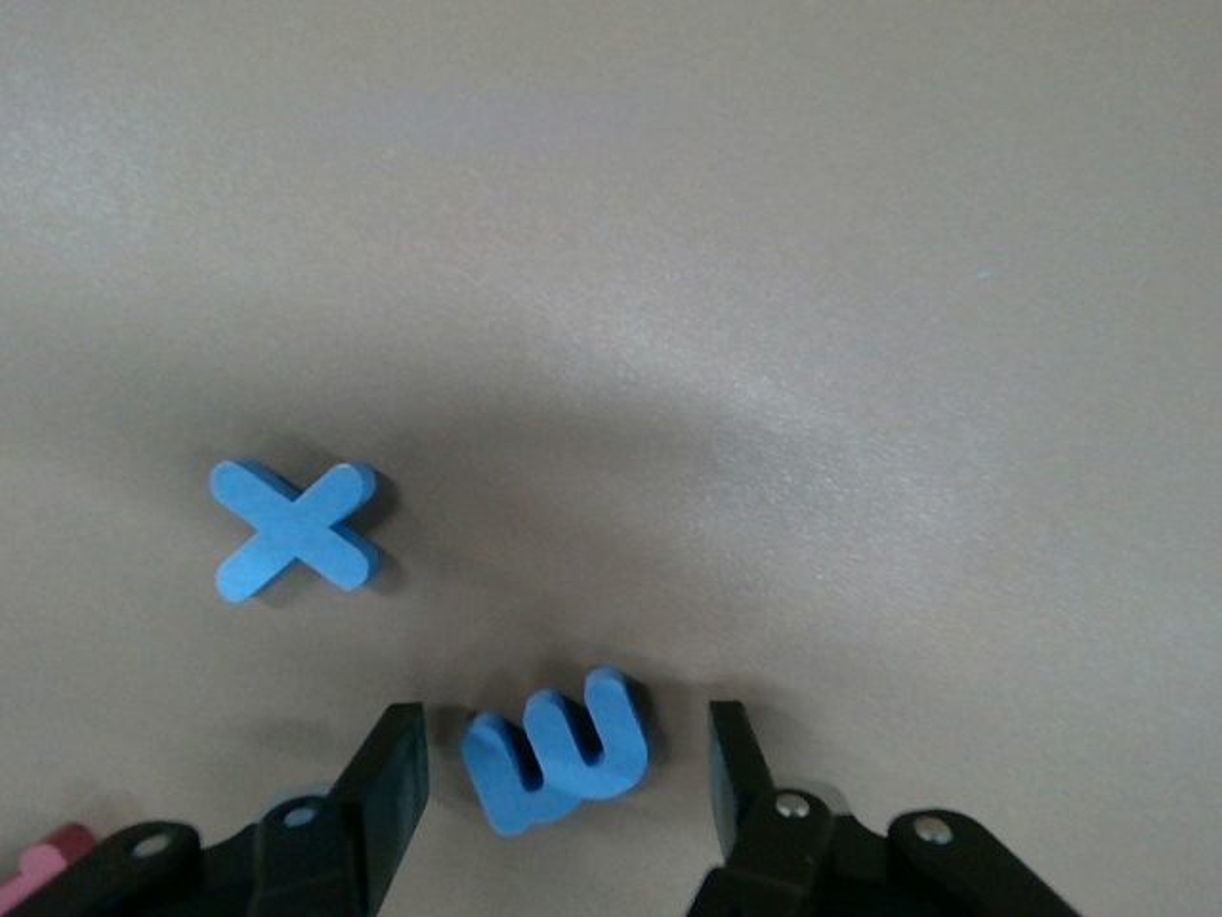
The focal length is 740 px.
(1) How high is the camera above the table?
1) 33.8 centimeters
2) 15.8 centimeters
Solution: 2
